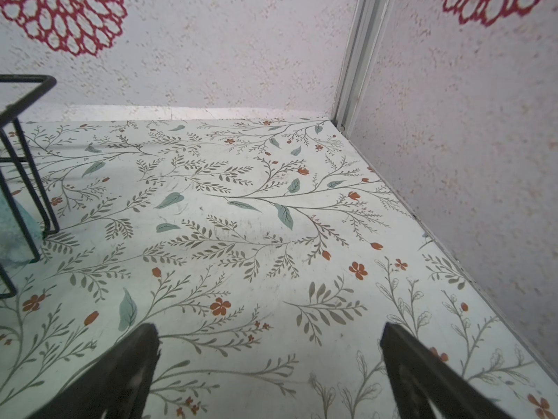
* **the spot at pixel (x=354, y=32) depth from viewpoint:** 41.2 cm
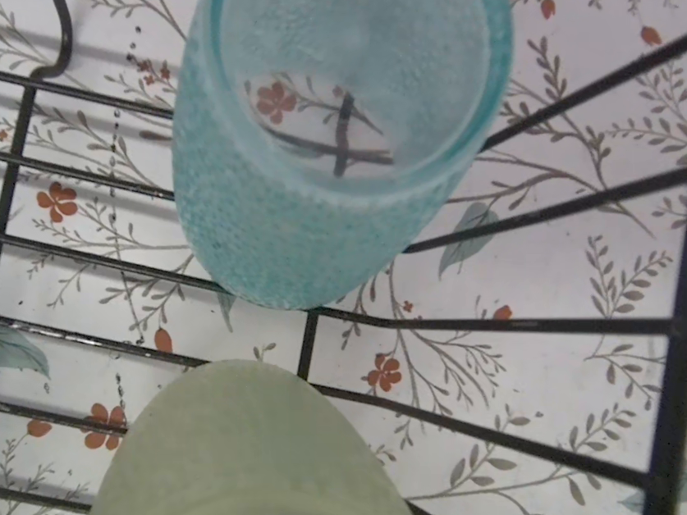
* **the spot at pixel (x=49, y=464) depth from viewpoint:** 18.3 cm
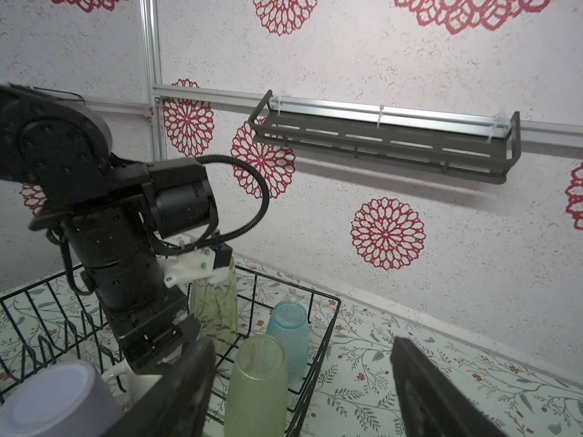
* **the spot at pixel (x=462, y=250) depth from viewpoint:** 50.8 cm
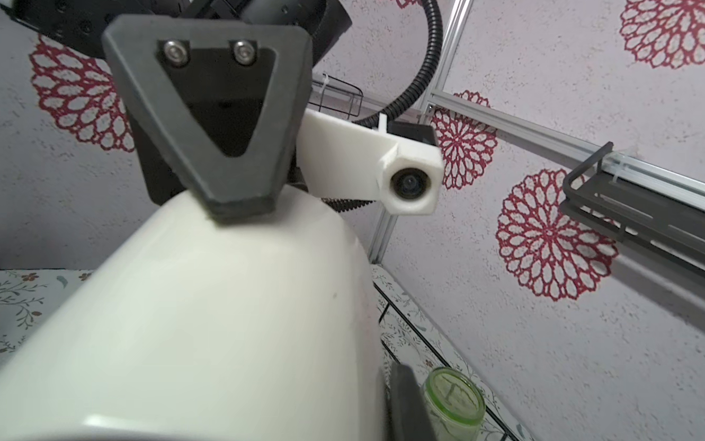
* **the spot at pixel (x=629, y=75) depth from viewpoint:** 49.6 cm
